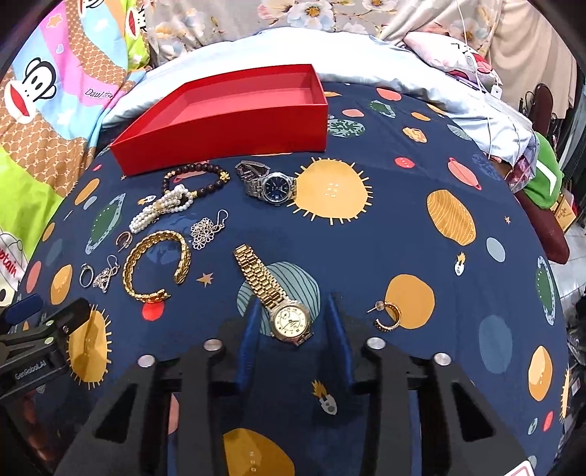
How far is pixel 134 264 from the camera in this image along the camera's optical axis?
5.78 inches

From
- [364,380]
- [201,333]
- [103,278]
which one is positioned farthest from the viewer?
[103,278]

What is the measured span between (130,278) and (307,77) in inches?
15.47

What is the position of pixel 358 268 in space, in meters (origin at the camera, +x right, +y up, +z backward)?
(0.040, -0.014, -0.137)

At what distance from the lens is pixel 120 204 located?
0.610 ft

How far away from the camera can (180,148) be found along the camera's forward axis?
0.192 meters

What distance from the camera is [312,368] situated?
106 mm

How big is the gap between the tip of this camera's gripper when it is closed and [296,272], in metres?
0.023

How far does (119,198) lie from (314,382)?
0.253 metres

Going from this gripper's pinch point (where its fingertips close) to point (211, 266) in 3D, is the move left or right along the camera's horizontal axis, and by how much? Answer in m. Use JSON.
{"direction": "left", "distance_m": 0.057}

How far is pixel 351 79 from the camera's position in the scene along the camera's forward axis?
323 mm

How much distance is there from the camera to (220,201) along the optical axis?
0.582 ft

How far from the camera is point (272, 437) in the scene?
0.085m

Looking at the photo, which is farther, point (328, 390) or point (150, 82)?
point (150, 82)

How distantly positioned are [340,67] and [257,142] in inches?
12.75

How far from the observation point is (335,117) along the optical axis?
255mm

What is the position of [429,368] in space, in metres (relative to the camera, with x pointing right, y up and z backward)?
(0.049, -0.044, -0.062)

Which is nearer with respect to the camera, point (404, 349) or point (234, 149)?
point (404, 349)

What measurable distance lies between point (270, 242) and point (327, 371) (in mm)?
89

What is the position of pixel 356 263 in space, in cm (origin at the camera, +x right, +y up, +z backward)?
(3.9, -1.1, -14.0)

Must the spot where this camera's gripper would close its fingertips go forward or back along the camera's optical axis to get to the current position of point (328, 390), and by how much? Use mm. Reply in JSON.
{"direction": "back", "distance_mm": 31}

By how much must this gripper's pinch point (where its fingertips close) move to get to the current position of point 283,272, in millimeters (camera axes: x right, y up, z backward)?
(-8, 20, -10)

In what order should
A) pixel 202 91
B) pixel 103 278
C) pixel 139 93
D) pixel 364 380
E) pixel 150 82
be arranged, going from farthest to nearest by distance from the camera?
pixel 150 82 > pixel 139 93 > pixel 202 91 > pixel 103 278 > pixel 364 380

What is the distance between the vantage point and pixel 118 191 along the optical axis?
20.3cm

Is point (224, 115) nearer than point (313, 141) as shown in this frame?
Yes

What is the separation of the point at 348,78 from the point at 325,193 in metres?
0.312

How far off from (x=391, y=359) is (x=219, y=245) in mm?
128
